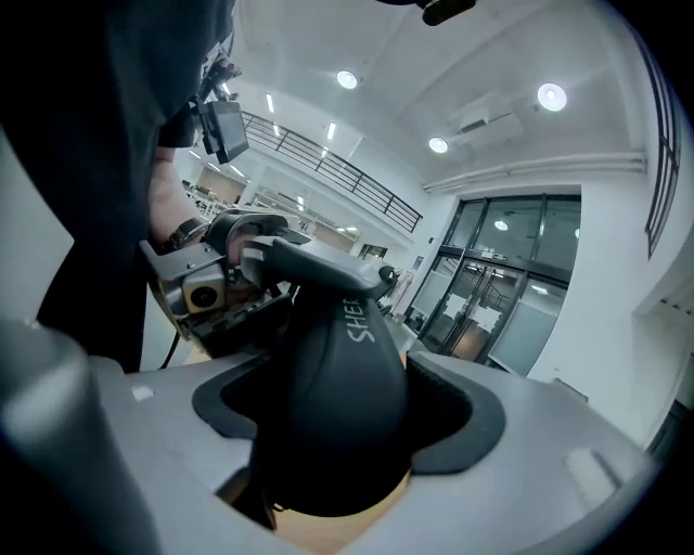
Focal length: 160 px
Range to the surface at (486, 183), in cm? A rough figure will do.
Approximately 287 cm
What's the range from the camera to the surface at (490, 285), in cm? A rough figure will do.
Approximately 256 cm
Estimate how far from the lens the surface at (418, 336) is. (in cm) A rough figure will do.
Approximately 357 cm
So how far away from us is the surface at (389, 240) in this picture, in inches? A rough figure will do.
Approximately 196 in
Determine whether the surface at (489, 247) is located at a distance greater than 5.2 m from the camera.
No
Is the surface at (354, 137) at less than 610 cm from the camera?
Yes
